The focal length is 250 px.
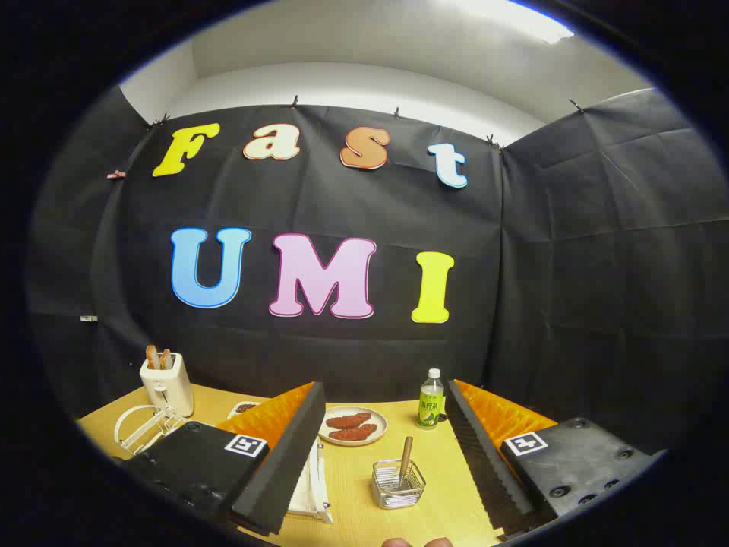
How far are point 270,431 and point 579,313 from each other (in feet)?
3.204

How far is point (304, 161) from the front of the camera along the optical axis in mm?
849

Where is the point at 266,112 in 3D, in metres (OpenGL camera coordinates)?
(-0.474, 0.842, -0.836)

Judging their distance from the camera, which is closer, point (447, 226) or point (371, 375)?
point (371, 375)

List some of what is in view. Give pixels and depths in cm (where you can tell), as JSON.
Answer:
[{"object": "green-labelled bottle", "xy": [431, 398], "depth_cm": 51.8}, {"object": "white holder", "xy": [311, 486]}, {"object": "white toaster", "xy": [168, 386]}, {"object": "small wire basket", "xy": [399, 486]}, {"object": "wooden table", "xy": [352, 523]}, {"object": "white wire dish rack", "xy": [153, 431]}]

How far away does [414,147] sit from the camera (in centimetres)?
97.4

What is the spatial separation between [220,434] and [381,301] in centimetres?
79.6

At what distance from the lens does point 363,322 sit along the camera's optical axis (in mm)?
821

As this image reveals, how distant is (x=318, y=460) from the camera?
381mm

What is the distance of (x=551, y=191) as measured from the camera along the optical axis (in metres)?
0.792

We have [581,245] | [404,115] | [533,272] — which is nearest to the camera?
[581,245]

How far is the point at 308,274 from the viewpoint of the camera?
2.632 ft

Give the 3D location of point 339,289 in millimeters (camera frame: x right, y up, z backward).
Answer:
(-85, -61, -820)

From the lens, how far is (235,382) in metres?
0.712

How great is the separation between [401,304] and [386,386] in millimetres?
348

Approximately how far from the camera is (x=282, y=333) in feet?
2.502

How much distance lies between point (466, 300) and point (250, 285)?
2.654 ft

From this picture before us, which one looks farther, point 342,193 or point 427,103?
point 427,103
